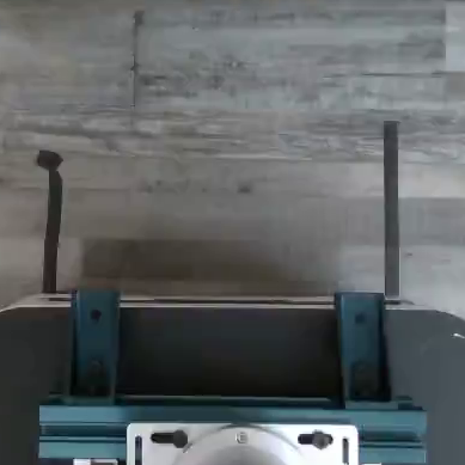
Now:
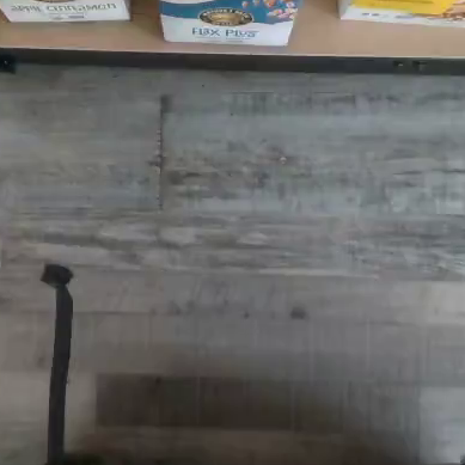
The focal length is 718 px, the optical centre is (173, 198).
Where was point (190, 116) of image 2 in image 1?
[159, 28]
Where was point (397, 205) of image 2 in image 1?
[325, 101]
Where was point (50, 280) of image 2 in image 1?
[44, 163]
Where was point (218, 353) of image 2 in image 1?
[181, 221]
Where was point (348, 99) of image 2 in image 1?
[287, 16]
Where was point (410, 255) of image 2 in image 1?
[334, 141]
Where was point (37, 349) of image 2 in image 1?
[34, 219]
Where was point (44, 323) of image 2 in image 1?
[39, 198]
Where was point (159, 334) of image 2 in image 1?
[134, 206]
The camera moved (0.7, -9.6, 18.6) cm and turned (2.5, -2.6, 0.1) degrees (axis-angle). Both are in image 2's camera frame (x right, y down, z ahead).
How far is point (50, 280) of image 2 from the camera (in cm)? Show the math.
Same point in image 1: (44, 163)
Lens distortion: small
Corrected for the turn = (44, 163) rotated by (-2.5, 2.6, -0.1) degrees = (77, 195)
Parallax in y = 195 - 280 = -85 px
Pixels from centre = 195 - 198 = -3 px
Depth = (focal length * move down - pixels from centre * move ahead) / parallax = (718 * (-9.6) - (-3) * 18.6) / (-85) = (-6892.8 - (-55.8)) / (-85) = -6837 / (-85) = 80.4 cm
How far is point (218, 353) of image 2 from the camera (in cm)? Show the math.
Same point in image 1: (181, 221)
Lens distortion: small
Corrected for the turn = (181, 221) rotated by (-2.5, 2.6, -0.1) degrees = (214, 252)
Parallax in y = 252 - 353 = -101 px
Pixels from centre = 252 - 198 = 54 px
Depth = (focal length * move down - pixels from centre * move ahead) / parallax = (718 * (-9.6) - 54 * 18.6) / (-101) = (-6892.8 - 1004.4) / (-101) = -7897.2 / (-101) = 78.2 cm
